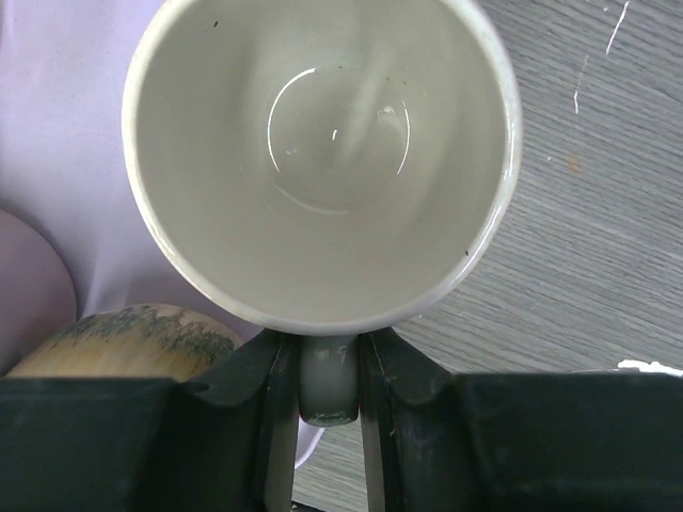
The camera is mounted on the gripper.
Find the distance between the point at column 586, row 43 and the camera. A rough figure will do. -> 15 cm
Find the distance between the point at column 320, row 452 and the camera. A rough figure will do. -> 22 cm
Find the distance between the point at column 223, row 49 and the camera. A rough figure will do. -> 11 cm
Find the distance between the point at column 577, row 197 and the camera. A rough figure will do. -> 17 cm
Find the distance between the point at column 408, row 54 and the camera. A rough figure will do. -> 12 cm
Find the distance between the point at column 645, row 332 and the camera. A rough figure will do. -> 19 cm
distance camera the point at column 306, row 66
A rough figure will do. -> 14 cm
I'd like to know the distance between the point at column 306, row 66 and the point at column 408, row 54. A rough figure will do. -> 4 cm
